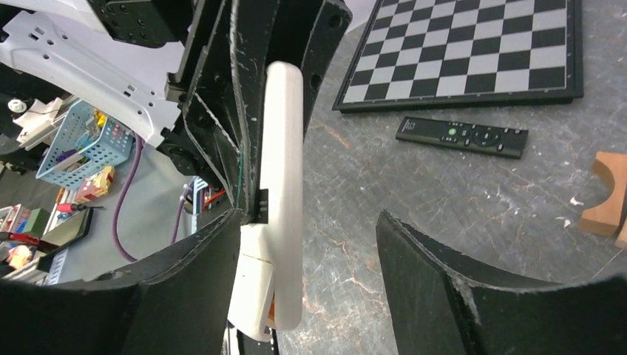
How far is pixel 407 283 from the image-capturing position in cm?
10.2

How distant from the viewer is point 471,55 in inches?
17.54

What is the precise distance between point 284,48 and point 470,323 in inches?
5.84

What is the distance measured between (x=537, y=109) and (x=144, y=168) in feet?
2.406

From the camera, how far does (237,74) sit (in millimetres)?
152

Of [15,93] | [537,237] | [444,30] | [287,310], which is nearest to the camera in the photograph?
[287,310]

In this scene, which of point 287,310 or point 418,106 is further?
point 418,106

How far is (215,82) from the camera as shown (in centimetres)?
17.7

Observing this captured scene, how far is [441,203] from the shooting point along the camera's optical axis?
0.373 metres

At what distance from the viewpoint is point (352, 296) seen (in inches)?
14.24

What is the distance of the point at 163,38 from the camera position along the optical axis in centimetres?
24.9

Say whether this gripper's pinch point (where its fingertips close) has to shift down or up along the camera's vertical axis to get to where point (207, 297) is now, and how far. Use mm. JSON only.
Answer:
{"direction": "down", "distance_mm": 21}

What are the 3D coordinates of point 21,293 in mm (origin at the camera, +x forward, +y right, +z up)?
(40, -37, -14)

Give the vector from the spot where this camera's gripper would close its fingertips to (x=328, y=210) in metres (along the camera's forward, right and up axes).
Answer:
(0.290, 0.024, -0.027)

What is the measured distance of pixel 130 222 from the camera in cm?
63.2

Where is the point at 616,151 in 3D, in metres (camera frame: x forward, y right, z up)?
(0.321, 0.308, 0.027)

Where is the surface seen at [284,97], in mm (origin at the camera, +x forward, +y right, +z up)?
(156, -13, 40)

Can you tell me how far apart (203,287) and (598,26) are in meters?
0.553

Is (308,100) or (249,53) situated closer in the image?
(249,53)

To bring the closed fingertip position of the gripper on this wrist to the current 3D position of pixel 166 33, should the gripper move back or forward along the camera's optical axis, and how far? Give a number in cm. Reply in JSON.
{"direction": "forward", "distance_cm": 9.5}

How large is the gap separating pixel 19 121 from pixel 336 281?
1341mm

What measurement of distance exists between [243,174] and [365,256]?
0.847 feet

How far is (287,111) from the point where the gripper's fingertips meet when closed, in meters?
0.051

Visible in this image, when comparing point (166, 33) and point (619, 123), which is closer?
point (166, 33)

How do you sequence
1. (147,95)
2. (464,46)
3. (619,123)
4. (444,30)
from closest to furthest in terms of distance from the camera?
(619,123) < (147,95) < (464,46) < (444,30)

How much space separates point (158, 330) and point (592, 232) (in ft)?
1.214

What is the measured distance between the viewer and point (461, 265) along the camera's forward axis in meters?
0.082
